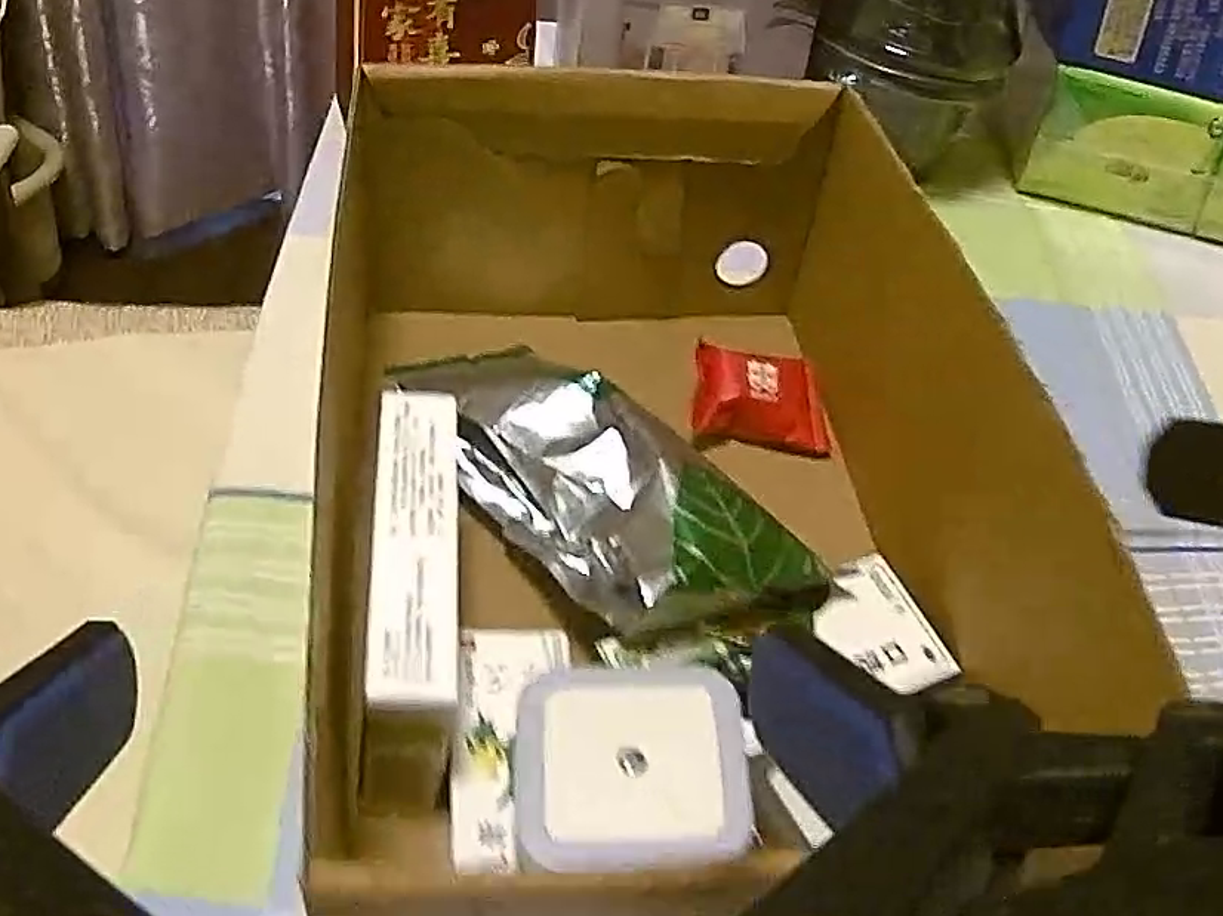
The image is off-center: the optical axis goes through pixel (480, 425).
[request] where is the red sweet relative to the camera? answer as x, y, z in centimetres, using x right, y down, z forward.
[reply] (13.0, 1.2, 44.7)
[request] Suppose the camera sits at the origin with axes x right, y down, z forward. Where, in centimetres, is the silver-green foil packet?
[reply] (5.8, 4.4, 38.1)
